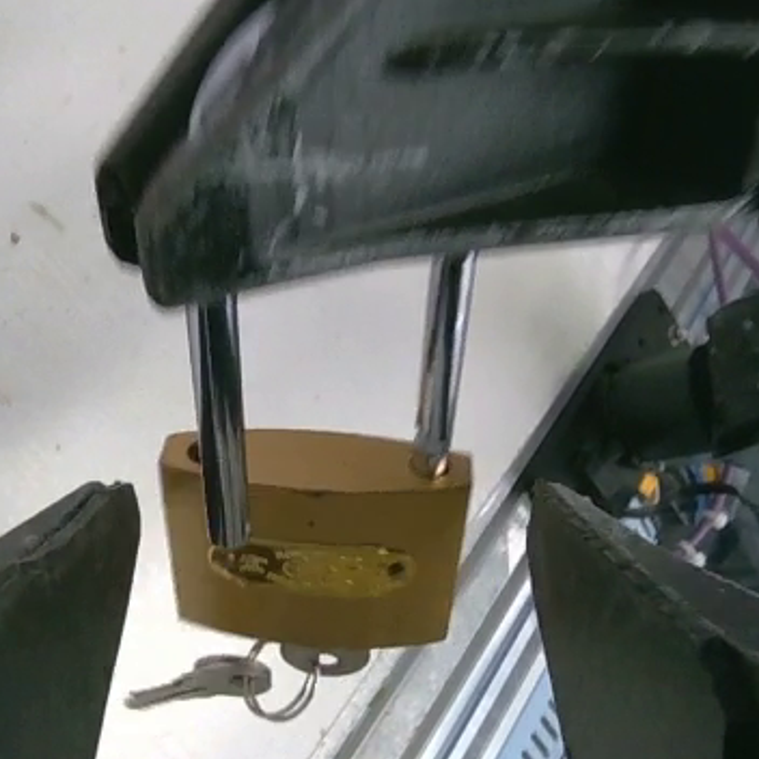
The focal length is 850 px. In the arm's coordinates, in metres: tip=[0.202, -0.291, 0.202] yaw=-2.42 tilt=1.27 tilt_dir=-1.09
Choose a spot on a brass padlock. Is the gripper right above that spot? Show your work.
Brass padlock: pixel (315, 540)
Where the gripper would land: (329, 501)
Error right in the image ≈ -0.003 m
Error up in the image ≈ -0.008 m
Image right, in the arm's axes = (cos(yaw), sin(yaw)) = (cos(-2.42), sin(-2.42)) = (-0.751, -0.661)
Image up, in the arm's axes = (-sin(yaw), cos(yaw)) = (0.661, -0.751)
Move = error right × image right + error up × image up = -0.003 × (-0.751, -0.661) + (-0.008) × (0.661, -0.751) = (-0.003, 0.008) m
New position = tip + move = (0.202, -0.291) + (-0.003, 0.008) = (0.199, -0.283) m
Length of the move = √((-0.003)² + 0.008²) = 0.009 m
Lined up (within 0.02 m)? 0.009 < 0.02, so yes
